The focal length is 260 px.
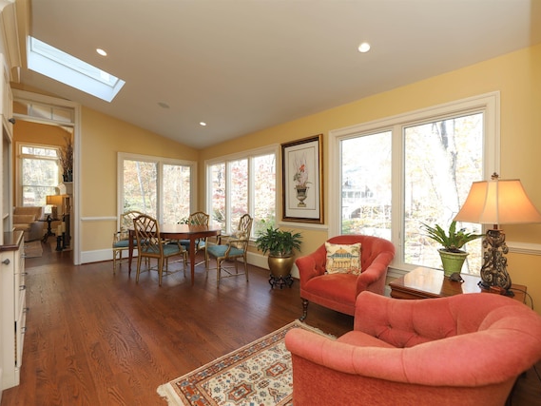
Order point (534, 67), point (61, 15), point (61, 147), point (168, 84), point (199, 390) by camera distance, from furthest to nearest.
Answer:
point (61, 147) > point (168, 84) > point (61, 15) > point (534, 67) > point (199, 390)

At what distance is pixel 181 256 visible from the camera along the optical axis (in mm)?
5606

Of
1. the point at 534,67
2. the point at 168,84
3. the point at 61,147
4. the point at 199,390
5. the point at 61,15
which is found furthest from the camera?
the point at 61,147

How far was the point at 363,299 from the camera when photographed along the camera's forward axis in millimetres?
1635

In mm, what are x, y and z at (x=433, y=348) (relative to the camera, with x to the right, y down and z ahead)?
(525, 470, 844)

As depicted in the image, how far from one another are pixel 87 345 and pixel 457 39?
4002 millimetres

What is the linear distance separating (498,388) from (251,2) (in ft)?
8.87

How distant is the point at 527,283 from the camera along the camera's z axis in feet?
7.00

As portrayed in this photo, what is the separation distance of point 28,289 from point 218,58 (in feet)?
13.0

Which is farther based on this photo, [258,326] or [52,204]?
[52,204]

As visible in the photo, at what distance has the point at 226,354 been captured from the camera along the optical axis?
2.11m

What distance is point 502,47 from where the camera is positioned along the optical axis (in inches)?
83.9

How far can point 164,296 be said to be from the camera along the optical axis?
11.1 ft

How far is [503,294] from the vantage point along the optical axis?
5.73ft

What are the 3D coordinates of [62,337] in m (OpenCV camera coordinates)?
(-1.88, 1.21, 2.36)

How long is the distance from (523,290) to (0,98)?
3964mm

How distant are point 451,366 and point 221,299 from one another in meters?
2.84

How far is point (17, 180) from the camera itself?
7291 mm

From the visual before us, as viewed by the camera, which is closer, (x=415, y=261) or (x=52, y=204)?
(x=415, y=261)

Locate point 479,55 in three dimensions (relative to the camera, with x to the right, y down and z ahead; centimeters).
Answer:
(181, -128, 226)

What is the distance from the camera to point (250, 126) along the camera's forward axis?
458 centimetres

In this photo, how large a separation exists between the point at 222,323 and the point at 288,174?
2.38 meters

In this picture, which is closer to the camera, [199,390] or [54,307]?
[199,390]
